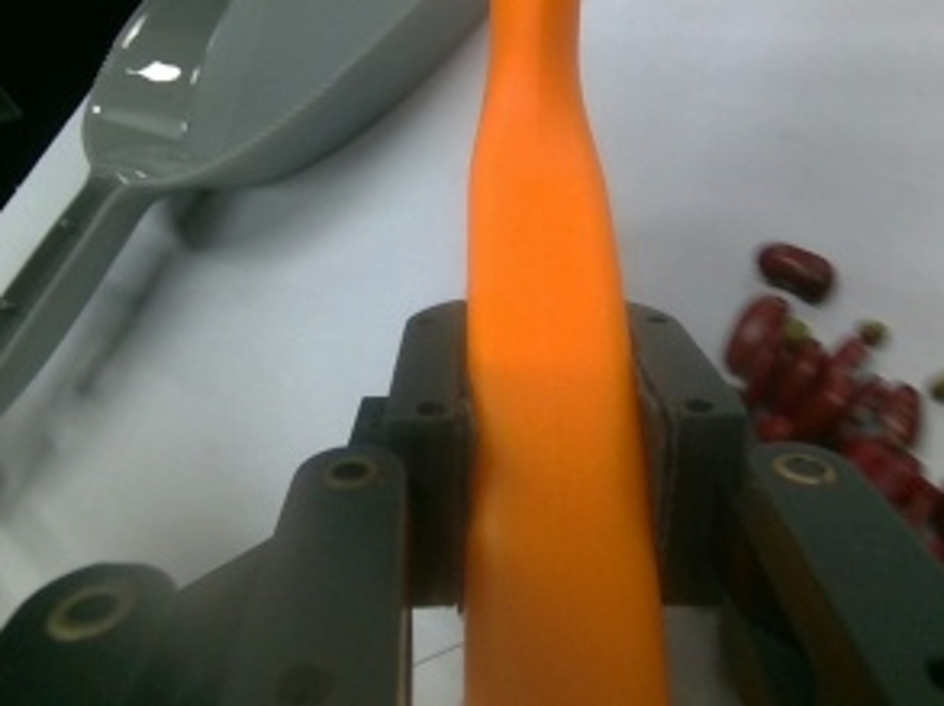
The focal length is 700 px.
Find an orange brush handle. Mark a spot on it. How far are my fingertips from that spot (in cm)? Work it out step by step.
Where the fingertips would meet: at (531, 358), depth ≈ 11.2 cm
Orange brush handle: at (565, 604), depth ≈ 7.1 cm
Forward = object depth - fingertip depth = 7.1 - 11.2 = -4.1 cm
Right of the fingertips ≈ 0.0 cm
Down from the fingertips ≈ 2.3 cm
Total distance = sqrt(forward^2 + right^2 + down^2) = sqrt((-4.1)^2 + 0.0^2 + 2.3^2) = 4.7 cm
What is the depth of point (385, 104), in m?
0.23
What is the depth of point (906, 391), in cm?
11.9
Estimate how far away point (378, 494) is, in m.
0.07
